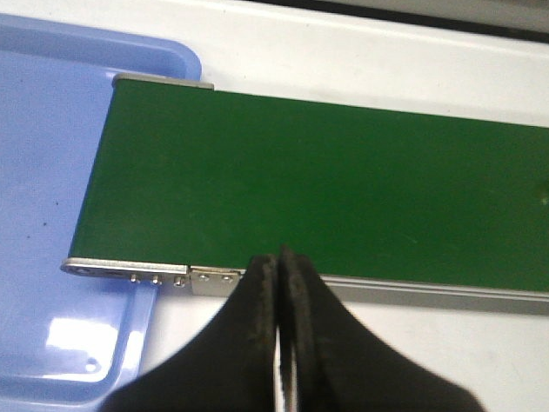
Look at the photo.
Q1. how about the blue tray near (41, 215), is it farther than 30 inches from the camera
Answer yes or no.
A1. no

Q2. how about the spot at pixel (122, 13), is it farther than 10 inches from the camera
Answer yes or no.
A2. yes

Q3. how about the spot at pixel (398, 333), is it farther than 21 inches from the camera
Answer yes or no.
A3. no

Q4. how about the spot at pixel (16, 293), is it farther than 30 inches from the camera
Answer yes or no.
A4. no

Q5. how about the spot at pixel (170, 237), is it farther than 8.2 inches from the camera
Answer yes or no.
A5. yes

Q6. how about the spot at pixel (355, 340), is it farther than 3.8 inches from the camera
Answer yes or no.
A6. no

